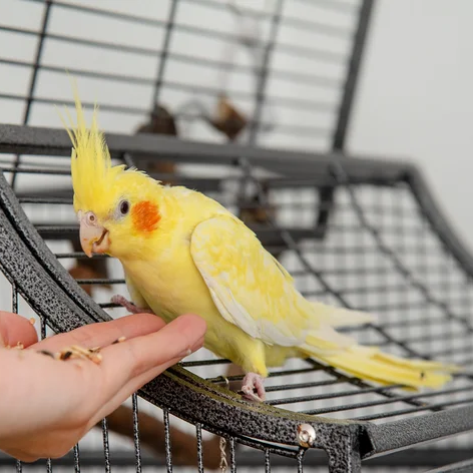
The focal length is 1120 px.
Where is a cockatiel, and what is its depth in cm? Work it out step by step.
Pixel: (214, 273)
Opposite edges: (73, 176), (440, 384)
Size in the image = sqrt((440 - 73)^2 + (384 - 176)^2) = 422 px
Actual size: about 25.0 cm
Distance = focal length * actual size / size in the image = 1120 * 25.0 / 422 = 66.4 cm
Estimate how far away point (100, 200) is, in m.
0.612
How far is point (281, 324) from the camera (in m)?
0.697
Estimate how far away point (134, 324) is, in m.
0.601
